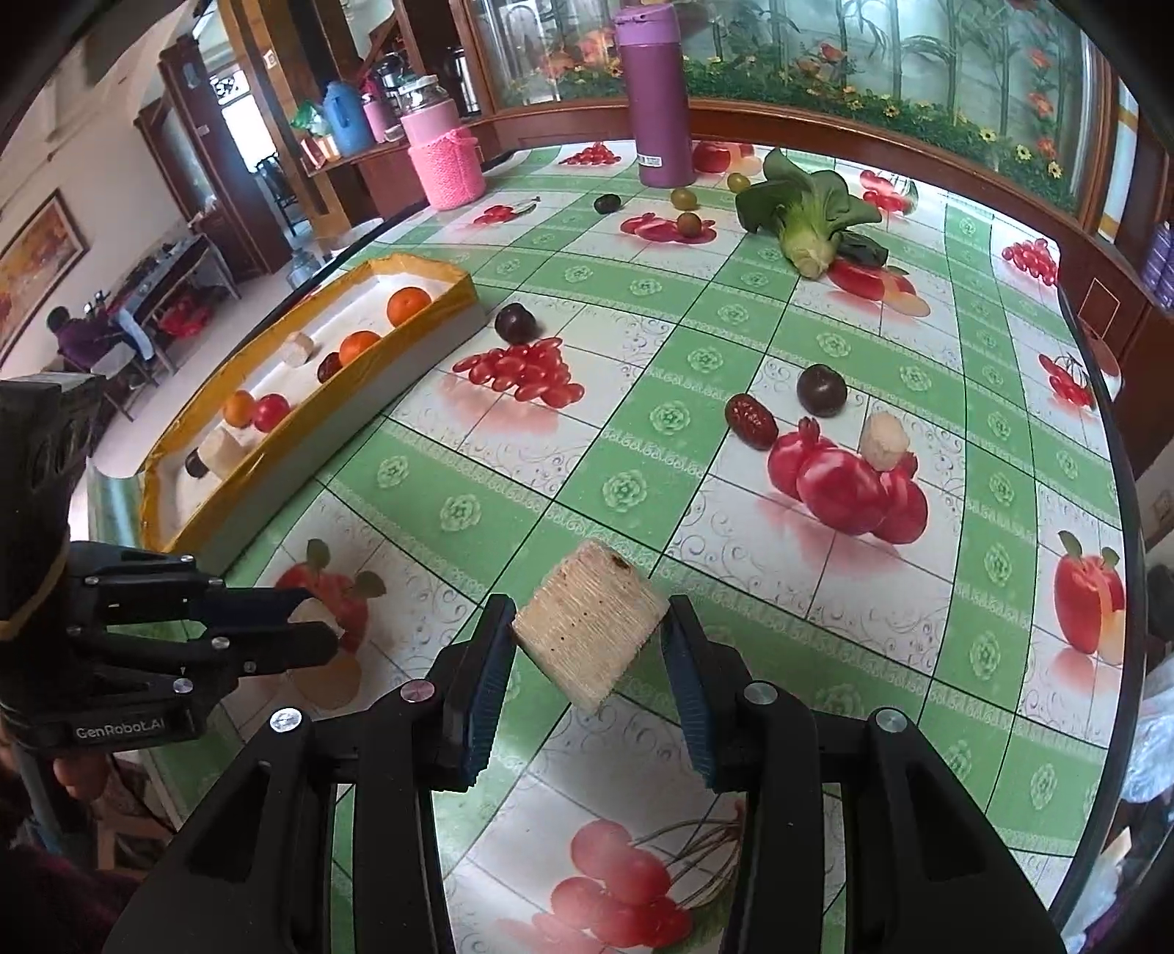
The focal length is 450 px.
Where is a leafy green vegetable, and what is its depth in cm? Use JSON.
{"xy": [808, 213], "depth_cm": 26.4}
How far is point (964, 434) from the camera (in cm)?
19.1
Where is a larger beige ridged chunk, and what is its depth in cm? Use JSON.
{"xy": [591, 633], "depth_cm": 9.8}
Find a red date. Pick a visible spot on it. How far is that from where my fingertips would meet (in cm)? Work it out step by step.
Where the fingertips would meet: at (586, 614), depth ~ 12.9 cm
Red date: at (750, 430), depth ~ 20.1 cm
Forward = object depth - fingertip depth = 20.1 - 12.9 = 7.2 cm
Right of the fingertips ~ 7.8 cm
Down from the fingertips ~ -6.4 cm
Total distance = sqrt(forward**2 + right**2 + down**2) = sqrt(7.2**2 + 7.8**2 + (-6.4)**2) = 12.4 cm
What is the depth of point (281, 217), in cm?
285.8
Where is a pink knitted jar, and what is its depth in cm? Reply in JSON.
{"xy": [445, 166], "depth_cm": 41.9}
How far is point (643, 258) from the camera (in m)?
0.32
